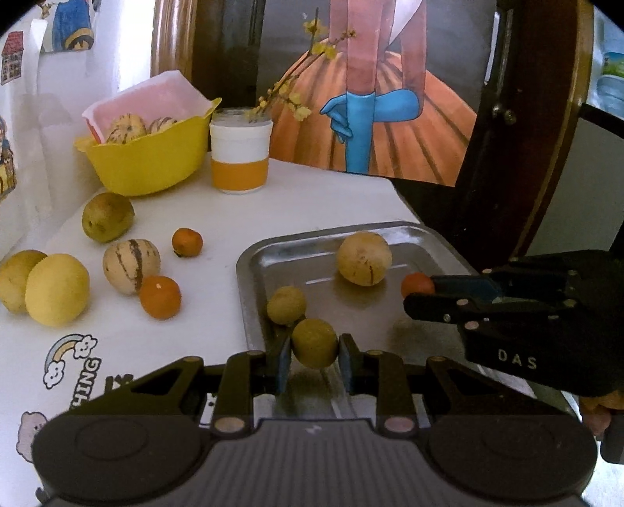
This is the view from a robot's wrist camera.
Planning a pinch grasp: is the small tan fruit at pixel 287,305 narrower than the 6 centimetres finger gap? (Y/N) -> Y
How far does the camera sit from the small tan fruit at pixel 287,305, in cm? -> The small tan fruit at pixel 287,305 appears at a camera distance of 19.7 centimetres.
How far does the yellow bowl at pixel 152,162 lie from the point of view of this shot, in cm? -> Relative to the camera, the yellow bowl at pixel 152,162 sits at a depth of 29.0 centimetres.
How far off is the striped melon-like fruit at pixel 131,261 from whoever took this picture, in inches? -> The distance between the lens and the striped melon-like fruit at pixel 131,261 is 7.3 inches.
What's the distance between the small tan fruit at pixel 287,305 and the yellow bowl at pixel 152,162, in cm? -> Going straight from the small tan fruit at pixel 287,305 to the yellow bowl at pixel 152,162 covers 25.0 centimetres.
